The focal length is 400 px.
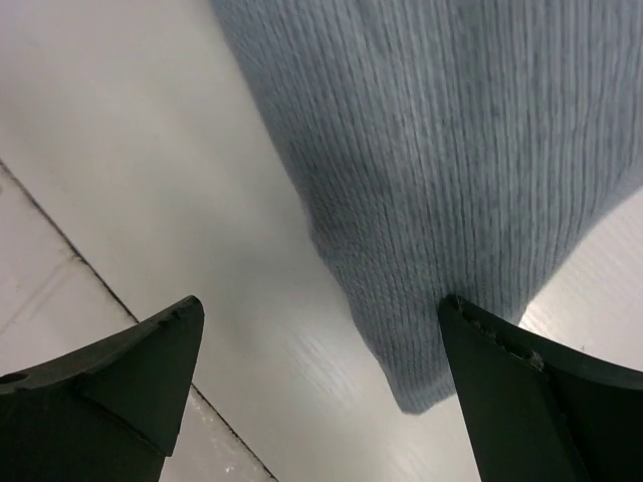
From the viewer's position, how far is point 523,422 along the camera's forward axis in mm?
88

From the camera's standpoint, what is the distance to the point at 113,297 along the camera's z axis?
1.019ft

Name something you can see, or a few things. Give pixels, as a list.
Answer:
- pillowcase (452, 151)

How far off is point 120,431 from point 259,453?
0.817 ft

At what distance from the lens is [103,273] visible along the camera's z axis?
31.5 centimetres

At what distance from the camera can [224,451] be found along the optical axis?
301 millimetres

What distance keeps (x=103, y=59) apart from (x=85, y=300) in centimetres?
19.0

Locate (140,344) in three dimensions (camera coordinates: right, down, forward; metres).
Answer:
(-0.046, 0.025, 0.097)

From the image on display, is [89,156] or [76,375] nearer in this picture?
[76,375]

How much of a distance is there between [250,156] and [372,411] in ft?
0.69

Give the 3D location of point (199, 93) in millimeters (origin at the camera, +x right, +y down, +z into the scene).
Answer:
(-96, -113, 296)

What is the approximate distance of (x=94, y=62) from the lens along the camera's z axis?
0.31m

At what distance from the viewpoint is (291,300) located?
29.5 cm

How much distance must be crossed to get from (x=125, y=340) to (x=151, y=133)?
9.77 inches

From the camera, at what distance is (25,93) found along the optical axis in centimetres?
31.6

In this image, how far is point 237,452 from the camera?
0.30 metres

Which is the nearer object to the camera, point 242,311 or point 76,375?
point 76,375

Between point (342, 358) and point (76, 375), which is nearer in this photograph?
point (76, 375)
